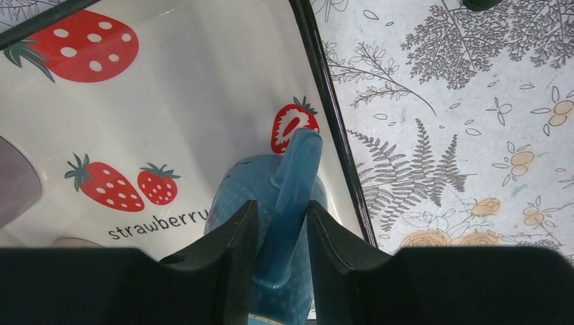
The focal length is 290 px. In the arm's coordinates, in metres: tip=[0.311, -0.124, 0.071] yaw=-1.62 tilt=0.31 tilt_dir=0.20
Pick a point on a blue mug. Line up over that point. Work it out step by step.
Blue mug: at (269, 179)
Where the gripper would land: (284, 202)
Gap right in the picture ≈ -0.008 m
Gap up in the picture ≈ 0.005 m
Picture right, in the arm's axes = (cos(yaw), sin(yaw)) = (cos(-1.62), sin(-1.62)) = (-0.049, -0.999)
Picture up, in the arm's axes = (-sin(yaw), cos(yaw)) = (0.999, -0.049)
Move = gap right × picture right + gap up × picture up = -0.008 × (-0.049, -0.999) + 0.005 × (0.999, -0.049) = (0.005, 0.008) m
Goal = tip + move = (0.311, -0.124) + (0.005, 0.008) = (0.316, -0.116) m
Distance to move = √(0.005² + 0.008²) = 0.009 m
Lined up already (within 0.02 m)? 0.009 < 0.02, so yes
